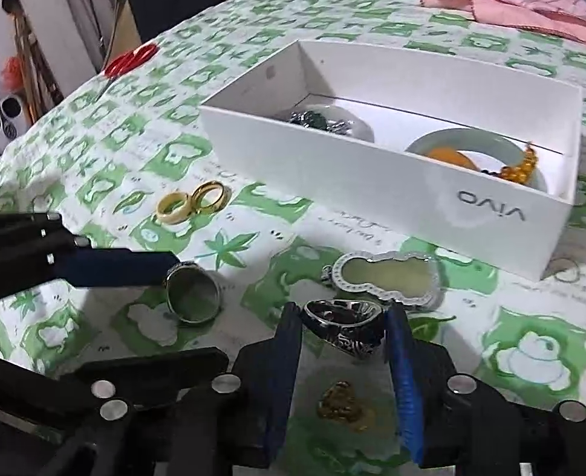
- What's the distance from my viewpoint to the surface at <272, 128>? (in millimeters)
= 163
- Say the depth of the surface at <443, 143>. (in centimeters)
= 18.1
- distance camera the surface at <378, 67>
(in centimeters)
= 20.6
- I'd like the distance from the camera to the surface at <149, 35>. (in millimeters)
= 921
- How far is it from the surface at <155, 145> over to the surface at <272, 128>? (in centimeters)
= 14.0
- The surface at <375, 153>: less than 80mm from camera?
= No
